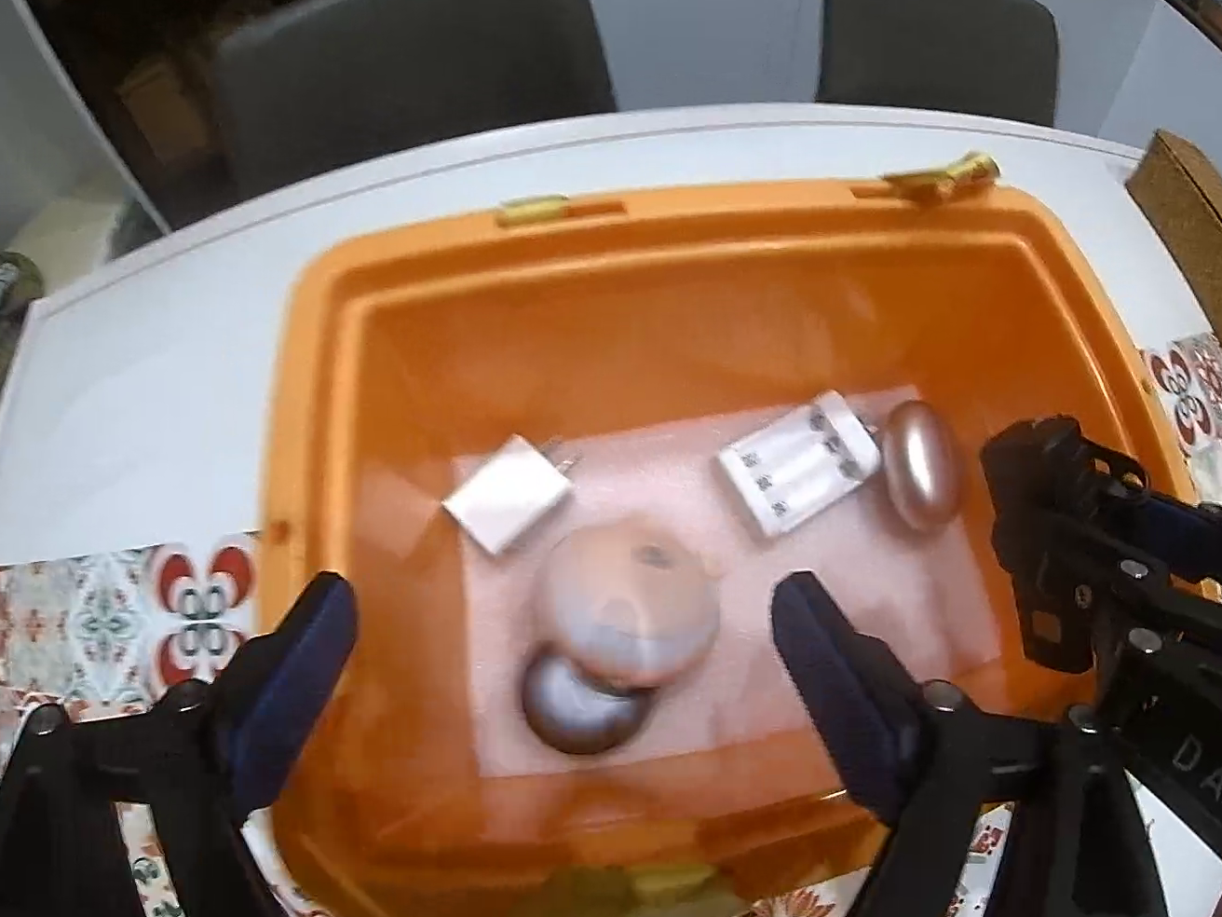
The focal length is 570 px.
If you pan a magnifier upward starting at the photo's bottom edge, which of the white battery charger at column 800, row 472 or the round deer-antler night light at column 628, row 611 does it pass over first? -> the round deer-antler night light
If the white plug cube at column 511, row 504 and the white battery charger at column 800, row 472 traded places in a tray, with the white battery charger at column 800, row 472 moving to where the white plug cube at column 511, row 504 is, which way in the image would the white battery charger at column 800, row 472 move, left or right? -> left
Does the orange bin at column 311, row 388 appear somewhere other than right of the photo's centre? -> yes
If the white battery charger at column 800, row 472 stays put and the white plug cube at column 511, row 504 is nudged sideways toward it, is the white plug cube at column 511, row 504 nudged right or left? -> right
